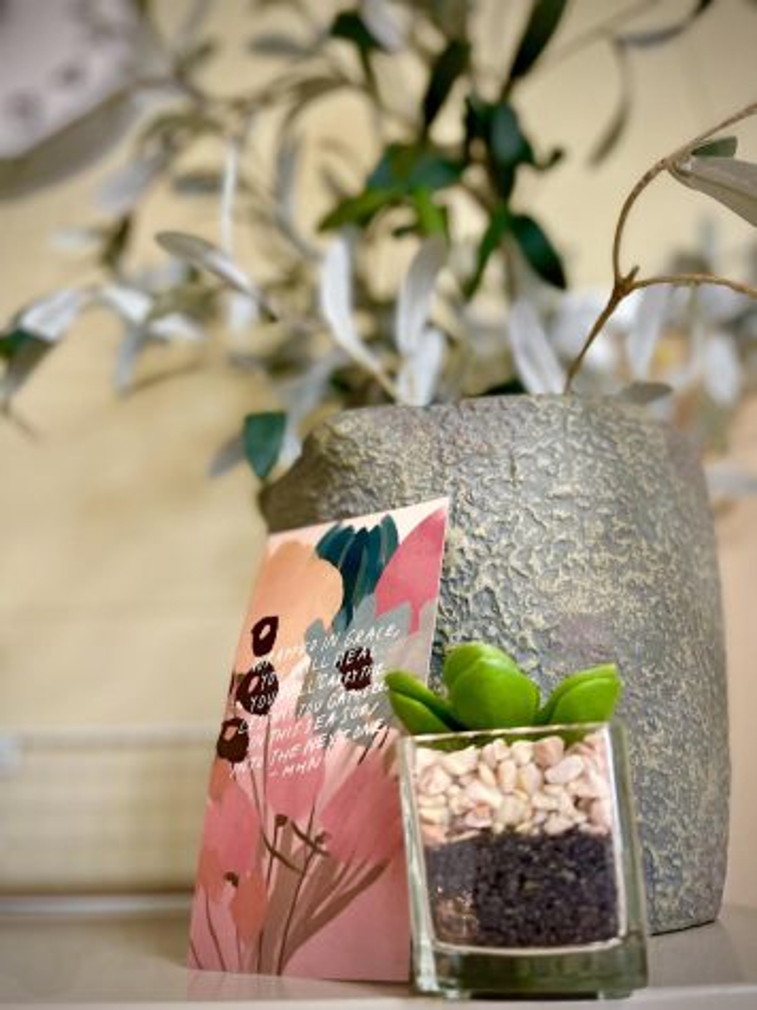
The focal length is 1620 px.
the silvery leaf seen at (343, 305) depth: 25.5 in
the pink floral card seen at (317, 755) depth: 20.0 in
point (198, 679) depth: 31.4 in
